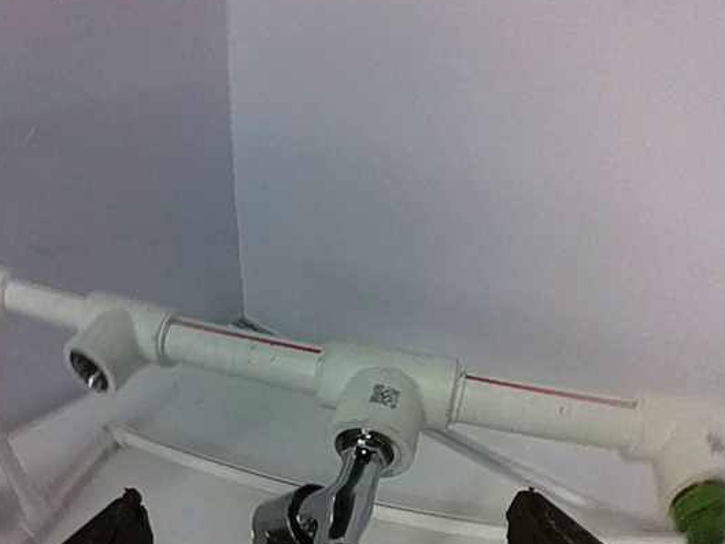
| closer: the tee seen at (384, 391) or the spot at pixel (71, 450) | the tee seen at (384, 391) |
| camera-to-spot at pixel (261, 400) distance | 75 cm |
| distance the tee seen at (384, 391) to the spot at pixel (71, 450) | 64 cm |
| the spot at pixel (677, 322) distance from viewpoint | 45 cm |
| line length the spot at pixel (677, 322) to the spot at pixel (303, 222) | 58 cm |
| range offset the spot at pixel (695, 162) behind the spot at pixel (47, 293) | 13 cm |
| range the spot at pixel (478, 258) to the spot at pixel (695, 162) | 30 cm |
